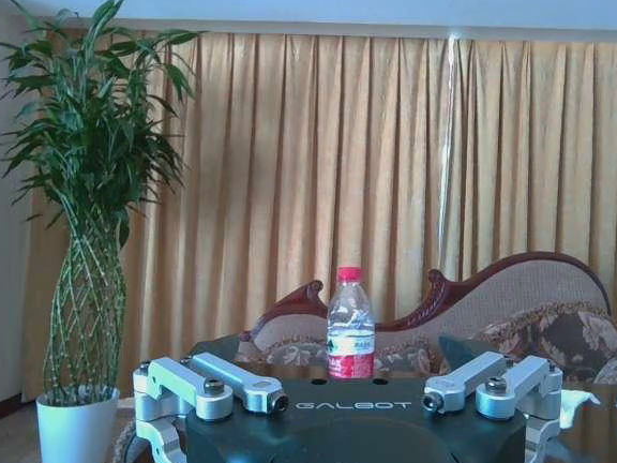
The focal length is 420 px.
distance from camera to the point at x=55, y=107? 1.8 meters.
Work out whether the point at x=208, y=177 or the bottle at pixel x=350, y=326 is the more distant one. The point at x=208, y=177.
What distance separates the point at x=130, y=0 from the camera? 2.2 meters.
